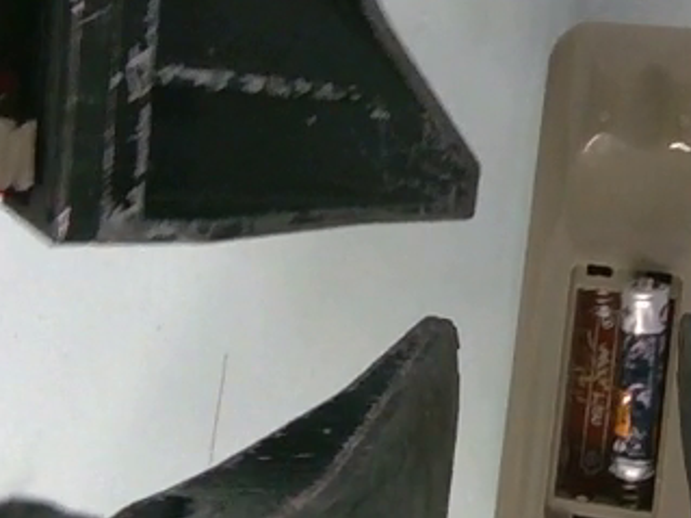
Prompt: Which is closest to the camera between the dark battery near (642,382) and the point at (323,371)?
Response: The dark battery near (642,382)

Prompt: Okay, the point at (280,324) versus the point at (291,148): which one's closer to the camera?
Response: The point at (291,148)

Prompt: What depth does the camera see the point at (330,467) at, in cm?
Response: Roughly 8.9 centimetres

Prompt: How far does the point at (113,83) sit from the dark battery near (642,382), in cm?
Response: Roughly 11.8 centimetres

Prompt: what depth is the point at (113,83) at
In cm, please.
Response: Roughly 13.4 centimetres

